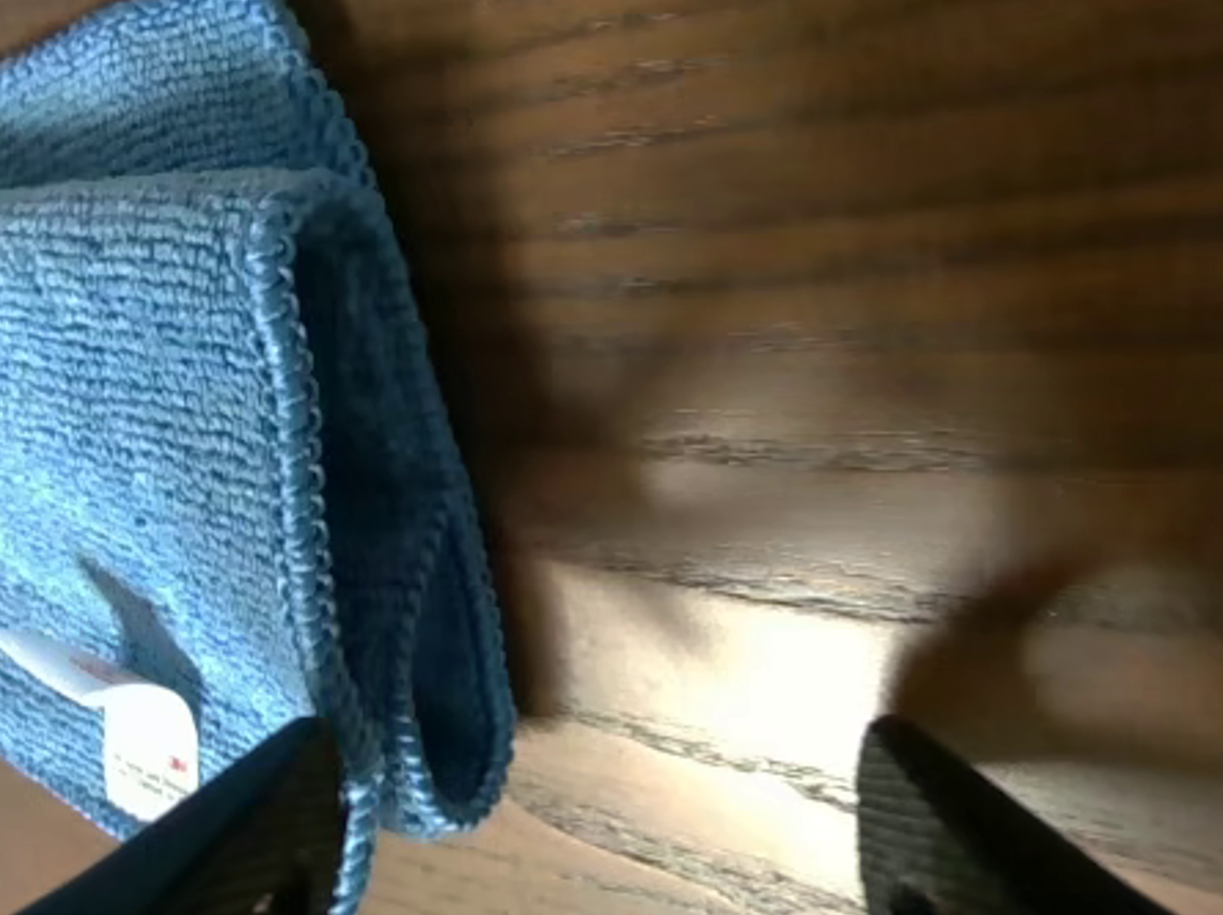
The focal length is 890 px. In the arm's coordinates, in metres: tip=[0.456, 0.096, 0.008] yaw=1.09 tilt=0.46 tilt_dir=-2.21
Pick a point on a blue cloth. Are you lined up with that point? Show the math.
Blue cloth: at (86, 432)
Going straight down, the gripper lands at: (656, 690)
Gap right in the picture ≈ -0.062 m
Gap up in the picture ≈ 0.033 m
Picture right, in the arm's axes = (cos(yaw), sin(yaw)) = (cos(1.09), sin(1.09)) = (0.462, 0.887)
Picture up, in the arm's axes = (-sin(yaw), cos(yaw)) = (-0.887, 0.462)
Move = gap right * picture right + gap up * picture up = -0.062 * (0.462, 0.887) + 0.033 * (-0.887, 0.462) = (-0.058, -0.040) m
Goal = tip + move = (0.456, 0.096) + (-0.058, -0.040) = (0.398, 0.056) m
Length of the move = sqrt((-0.058)^2 + (-0.040)^2) = 0.070 m
Lined up (within 0.02 m)? 0.070 >= 0.02, so no
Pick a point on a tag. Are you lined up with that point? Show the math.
Tag: at (147, 715)
Going straight down, the gripper lands at: (656, 690)
Gap right in the picture ≈ -0.067 m
Gap up in the picture ≈ -0.010 m
Picture right, in the arm's axes = (cos(yaw), sin(yaw)) = (cos(1.09), sin(1.09)) = (0.462, 0.887)
Picture up, in the arm's axes = (-sin(yaw), cos(yaw)) = (-0.887, 0.462)
Move = gap right * picture right + gap up * picture up = -0.067 * (0.462, 0.887) + (-0.010) * (-0.887, 0.462) = (-0.022, -0.064) m
Goal = tip + move = (0.456, 0.096) + (-0.022, -0.064) = (0.434, 0.032) m
Length of the move = sqrt((-0.022)^2 + (-0.064)^2) = 0.068 m
Lined up (within 0.02 m)? 0.068 >= 0.02, so no
